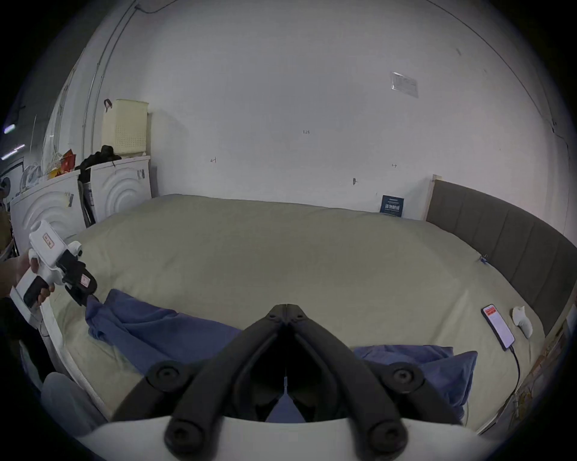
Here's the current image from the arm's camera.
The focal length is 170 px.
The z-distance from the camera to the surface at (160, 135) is 1024 mm.
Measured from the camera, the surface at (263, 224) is 684 mm away.
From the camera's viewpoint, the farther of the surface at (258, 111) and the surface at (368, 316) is the surface at (258, 111).
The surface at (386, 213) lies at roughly 1063 mm from the camera.
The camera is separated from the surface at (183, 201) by 982 mm.
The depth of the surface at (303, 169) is 1037 mm.
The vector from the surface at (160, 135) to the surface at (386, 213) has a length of 1894 mm.
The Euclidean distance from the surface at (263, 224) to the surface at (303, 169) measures 545 mm.
